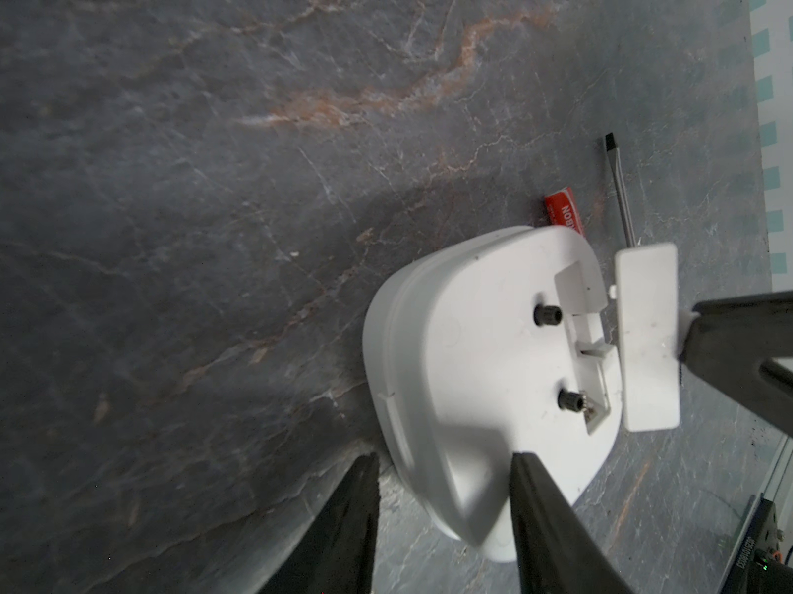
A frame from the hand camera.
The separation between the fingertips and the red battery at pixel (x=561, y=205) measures 0.126 m.
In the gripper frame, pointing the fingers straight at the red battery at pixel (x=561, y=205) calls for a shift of 0.060 m to the right and 0.049 m up.
